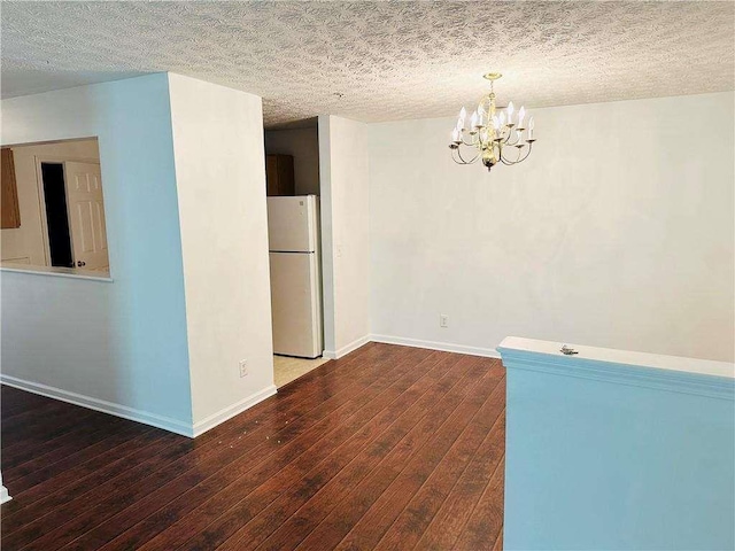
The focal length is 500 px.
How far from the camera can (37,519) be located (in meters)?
2.47

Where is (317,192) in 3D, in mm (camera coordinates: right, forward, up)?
(-581, 5781, 968)

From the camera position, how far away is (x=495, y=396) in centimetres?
392

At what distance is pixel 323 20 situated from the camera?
2.12 metres

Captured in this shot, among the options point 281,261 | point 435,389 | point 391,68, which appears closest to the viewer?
point 391,68

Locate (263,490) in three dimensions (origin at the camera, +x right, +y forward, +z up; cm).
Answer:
(-56, 270, -117)

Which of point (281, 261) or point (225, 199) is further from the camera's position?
point (281, 261)

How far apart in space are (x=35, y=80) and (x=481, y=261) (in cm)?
379

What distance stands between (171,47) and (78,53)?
516mm

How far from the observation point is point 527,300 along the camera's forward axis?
4.67 meters

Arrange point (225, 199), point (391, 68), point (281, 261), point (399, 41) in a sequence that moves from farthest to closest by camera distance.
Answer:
point (281, 261)
point (225, 199)
point (391, 68)
point (399, 41)

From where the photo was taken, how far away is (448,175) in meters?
4.84

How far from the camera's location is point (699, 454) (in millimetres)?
1608

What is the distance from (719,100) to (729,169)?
0.53 m

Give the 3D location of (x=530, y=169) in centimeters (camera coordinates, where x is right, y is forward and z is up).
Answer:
(147, 450, 96)

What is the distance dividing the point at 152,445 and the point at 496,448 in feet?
7.20

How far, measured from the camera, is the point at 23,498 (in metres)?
2.65

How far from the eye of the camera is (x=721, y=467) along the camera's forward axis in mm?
1586

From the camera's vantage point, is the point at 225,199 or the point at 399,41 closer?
the point at 399,41

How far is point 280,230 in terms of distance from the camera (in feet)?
15.9

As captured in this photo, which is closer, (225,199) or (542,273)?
(225,199)

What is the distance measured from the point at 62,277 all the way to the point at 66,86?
1.37 m

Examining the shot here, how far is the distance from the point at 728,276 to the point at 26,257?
6410 millimetres
